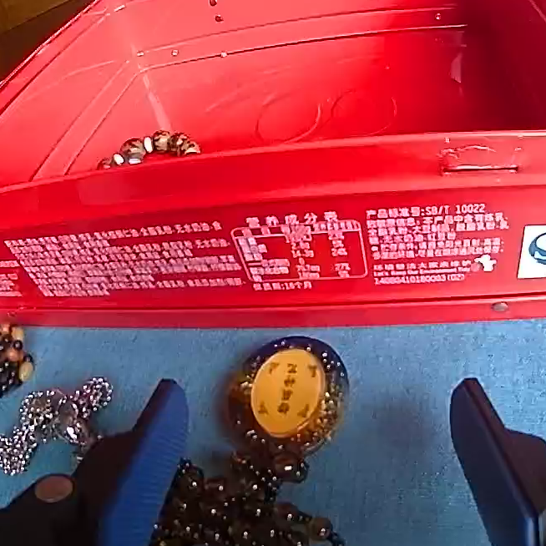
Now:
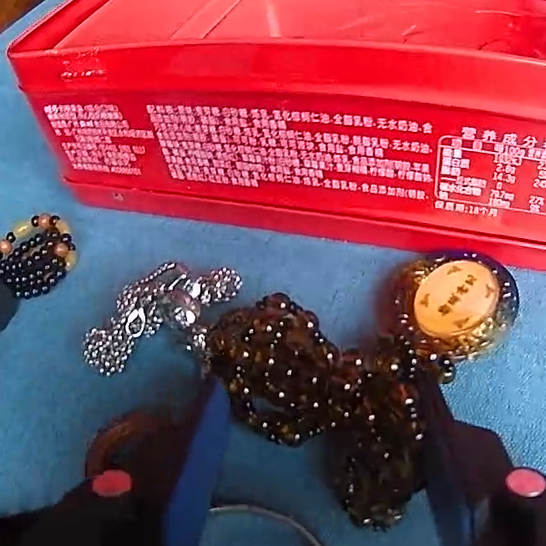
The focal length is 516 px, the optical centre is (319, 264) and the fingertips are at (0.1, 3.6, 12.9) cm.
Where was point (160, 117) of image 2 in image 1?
[17, 249]
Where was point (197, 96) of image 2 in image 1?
[38, 229]
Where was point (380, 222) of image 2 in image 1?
[215, 309]
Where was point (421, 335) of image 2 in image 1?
[270, 439]
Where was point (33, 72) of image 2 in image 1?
out of view
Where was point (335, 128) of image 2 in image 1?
[145, 240]
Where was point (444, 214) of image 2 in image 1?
[266, 294]
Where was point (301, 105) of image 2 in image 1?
[116, 225]
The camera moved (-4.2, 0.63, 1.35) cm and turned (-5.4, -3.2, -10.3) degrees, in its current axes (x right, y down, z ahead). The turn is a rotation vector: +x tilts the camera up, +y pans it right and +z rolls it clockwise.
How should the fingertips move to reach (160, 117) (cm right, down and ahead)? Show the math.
In image 1: (17, 249)
Lens distortion: too large to triangulate
Estimated depth ≈ 13.9 cm
Right of the camera ≈ -4.6 cm
Down from the camera ≈ -4.2 cm
From the fingertips = (right, down, depth) - fingertips = (-4.6, -4.2, 13.9) - (0.1, 3.6, 12.9) = (-4.7, -7.8, 1.0) cm
Would the fingertips close on that exact spot? no
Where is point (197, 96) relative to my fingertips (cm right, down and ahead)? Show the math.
In image 1: (38, 229)
Lens distortion: too large to triangulate
Estimated depth ≈ 13.0 cm
Right of the camera ≈ -3.3 cm
Down from the camera ≈ -4.5 cm
From the fingertips = (right, down, depth) - fingertips = (-3.3, -4.5, 13.0) - (0.1, 3.6, 12.9) = (-3.4, -8.1, 0.1) cm
Would the fingertips close on that exact spot? no
